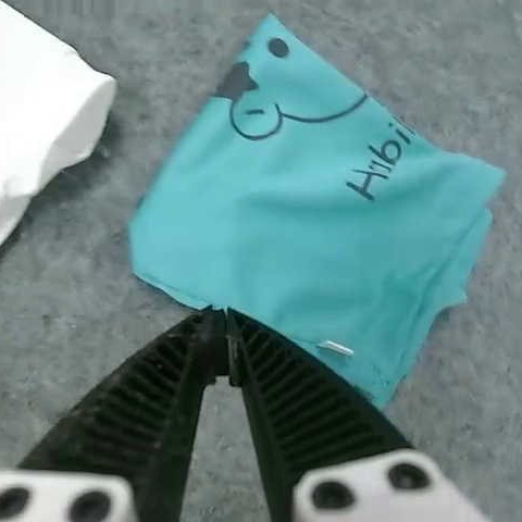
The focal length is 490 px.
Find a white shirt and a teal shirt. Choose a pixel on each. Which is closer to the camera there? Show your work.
White shirt: pixel (14, 108), depth ≈ 20.9 cm
Teal shirt: pixel (300, 211), depth ≈ 24.2 cm
Depths: 20.9 < 24.2
Closer to the camera: white shirt
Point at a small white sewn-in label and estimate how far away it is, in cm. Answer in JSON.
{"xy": [328, 345], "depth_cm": 24.2}
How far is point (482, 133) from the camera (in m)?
0.312
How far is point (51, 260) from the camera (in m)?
0.224
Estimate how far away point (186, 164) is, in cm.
23.4
